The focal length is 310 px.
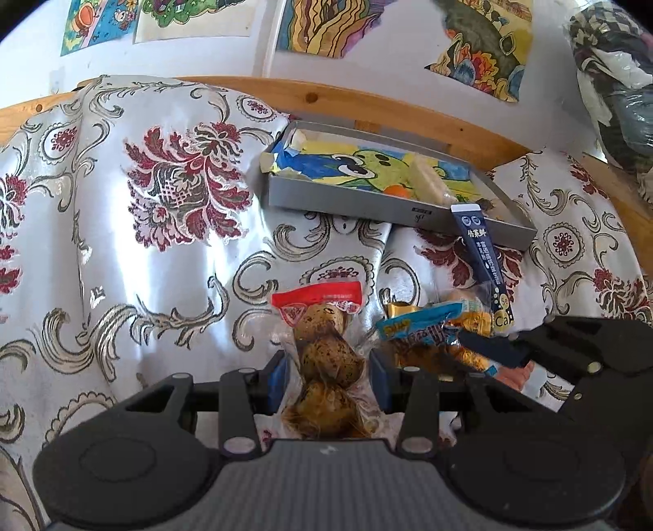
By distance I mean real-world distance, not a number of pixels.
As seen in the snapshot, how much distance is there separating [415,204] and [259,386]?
271 millimetres

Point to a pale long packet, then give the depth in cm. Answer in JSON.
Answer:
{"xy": [429, 183], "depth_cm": 36.3}

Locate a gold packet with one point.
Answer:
(473, 322)

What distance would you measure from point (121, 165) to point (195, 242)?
0.113m

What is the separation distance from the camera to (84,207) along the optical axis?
17.7 cm

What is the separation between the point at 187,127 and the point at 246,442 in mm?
358

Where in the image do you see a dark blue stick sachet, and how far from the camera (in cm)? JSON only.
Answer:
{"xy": [483, 262], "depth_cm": 29.3}

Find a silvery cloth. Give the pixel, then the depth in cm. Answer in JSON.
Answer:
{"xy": [135, 262], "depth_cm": 19.9}

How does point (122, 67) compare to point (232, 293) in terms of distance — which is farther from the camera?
point (122, 67)

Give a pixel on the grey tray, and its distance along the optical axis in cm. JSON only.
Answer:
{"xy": [366, 208], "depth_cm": 32.0}

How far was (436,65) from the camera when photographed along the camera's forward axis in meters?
0.471

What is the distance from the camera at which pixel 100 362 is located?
134mm

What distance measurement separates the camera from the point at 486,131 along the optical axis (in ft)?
1.607

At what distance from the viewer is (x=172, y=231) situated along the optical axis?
9.76 inches

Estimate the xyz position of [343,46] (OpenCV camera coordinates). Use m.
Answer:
(0.027, -0.455, 0.449)

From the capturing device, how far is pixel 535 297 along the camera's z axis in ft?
1.005

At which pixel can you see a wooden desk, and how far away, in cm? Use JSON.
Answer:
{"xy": [347, 99], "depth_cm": 45.9}

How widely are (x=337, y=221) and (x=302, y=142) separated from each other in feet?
0.719

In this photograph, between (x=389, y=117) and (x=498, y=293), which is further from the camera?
(x=389, y=117)

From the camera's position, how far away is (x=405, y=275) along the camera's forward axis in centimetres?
28.8

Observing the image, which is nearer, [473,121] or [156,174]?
[156,174]

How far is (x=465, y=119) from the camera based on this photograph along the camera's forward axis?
0.538 m

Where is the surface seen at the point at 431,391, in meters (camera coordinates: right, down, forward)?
(0.032, 0.033, 0.086)
